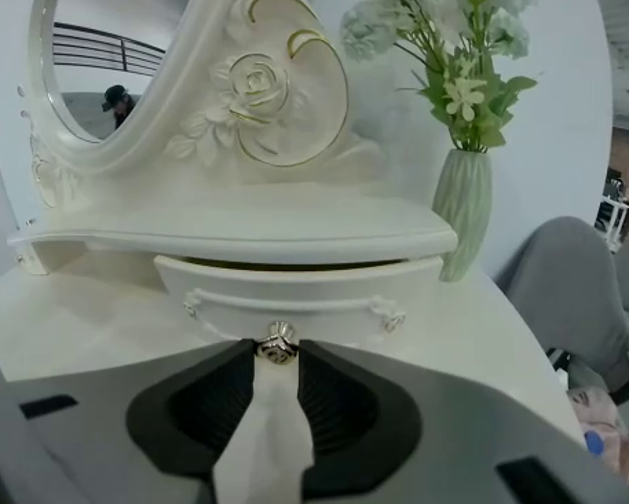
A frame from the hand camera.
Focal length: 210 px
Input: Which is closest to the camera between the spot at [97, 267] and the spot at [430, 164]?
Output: The spot at [430, 164]
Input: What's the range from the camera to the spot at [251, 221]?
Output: Around 4.6 inches
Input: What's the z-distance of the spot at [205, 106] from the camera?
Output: Around 6.6 inches
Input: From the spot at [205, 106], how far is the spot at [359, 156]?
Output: Around 6.6 inches
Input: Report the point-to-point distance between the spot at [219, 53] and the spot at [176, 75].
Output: Around 2.0 inches
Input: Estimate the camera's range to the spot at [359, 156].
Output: Around 7.5 inches
